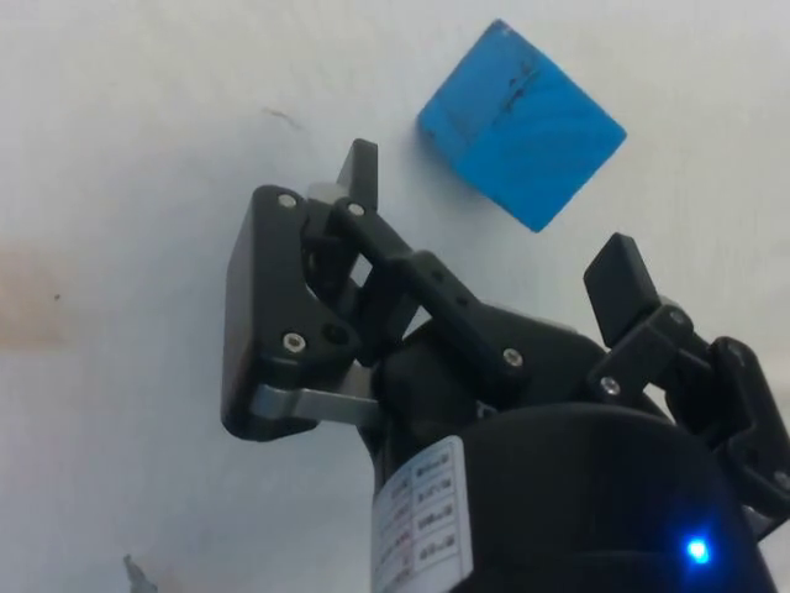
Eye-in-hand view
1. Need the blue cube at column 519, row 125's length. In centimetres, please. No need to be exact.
~7 cm
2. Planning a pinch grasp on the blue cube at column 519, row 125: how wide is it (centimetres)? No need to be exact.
~5 cm
